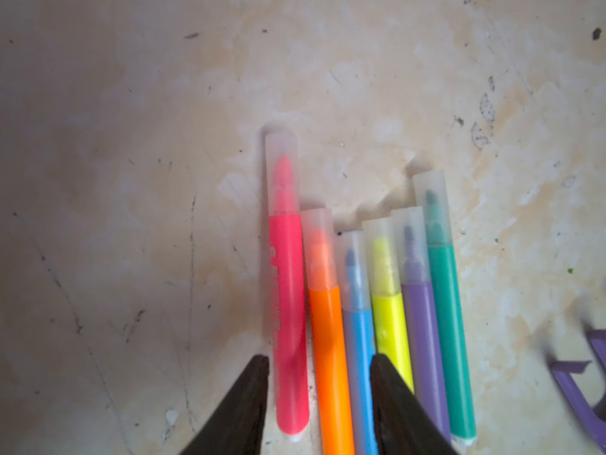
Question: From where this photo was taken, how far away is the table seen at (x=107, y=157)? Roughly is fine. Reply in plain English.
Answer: The range from the camera to the table seen at (x=107, y=157) is 122 mm.

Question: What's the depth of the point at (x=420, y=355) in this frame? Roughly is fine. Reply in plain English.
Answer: Along the camera's viewing axis, the point at (x=420, y=355) is 123 mm out.

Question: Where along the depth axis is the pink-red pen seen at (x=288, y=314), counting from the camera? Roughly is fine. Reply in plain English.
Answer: The camera sees the pink-red pen seen at (x=288, y=314) at a depth of 117 mm.

